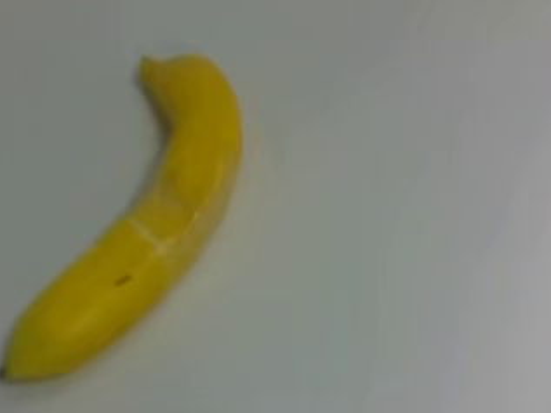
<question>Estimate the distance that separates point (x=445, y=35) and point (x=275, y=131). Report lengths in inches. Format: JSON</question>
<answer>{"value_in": 4.3}</answer>
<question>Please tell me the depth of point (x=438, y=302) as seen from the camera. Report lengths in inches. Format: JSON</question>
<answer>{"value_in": 17.4}</answer>
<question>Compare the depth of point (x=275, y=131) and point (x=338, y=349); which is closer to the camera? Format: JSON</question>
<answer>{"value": "point (x=338, y=349)"}</answer>
